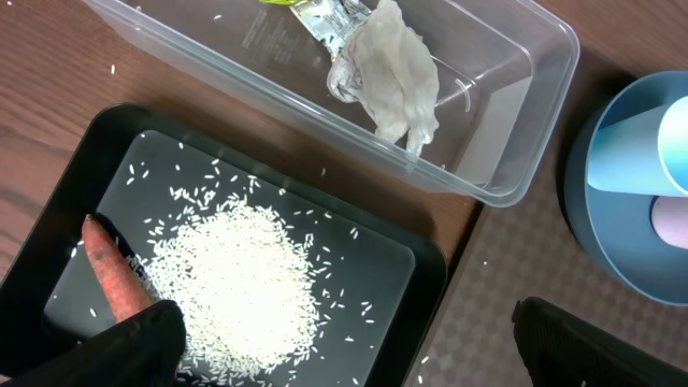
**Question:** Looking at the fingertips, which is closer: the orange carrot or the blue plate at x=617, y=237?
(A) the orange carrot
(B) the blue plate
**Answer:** A

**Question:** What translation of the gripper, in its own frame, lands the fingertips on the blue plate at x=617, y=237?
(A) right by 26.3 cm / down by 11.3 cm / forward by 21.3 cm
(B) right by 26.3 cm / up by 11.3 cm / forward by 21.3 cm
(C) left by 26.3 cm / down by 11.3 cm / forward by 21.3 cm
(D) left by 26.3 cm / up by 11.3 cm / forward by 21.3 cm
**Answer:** A

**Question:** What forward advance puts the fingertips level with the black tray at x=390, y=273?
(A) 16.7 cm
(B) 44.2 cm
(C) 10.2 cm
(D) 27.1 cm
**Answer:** A

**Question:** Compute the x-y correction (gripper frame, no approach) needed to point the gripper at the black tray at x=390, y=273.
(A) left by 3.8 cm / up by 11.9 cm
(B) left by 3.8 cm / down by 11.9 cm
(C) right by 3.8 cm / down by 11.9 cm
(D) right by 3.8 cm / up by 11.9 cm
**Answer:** C

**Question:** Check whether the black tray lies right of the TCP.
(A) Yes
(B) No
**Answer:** A

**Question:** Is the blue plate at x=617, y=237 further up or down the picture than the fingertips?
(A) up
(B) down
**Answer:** A

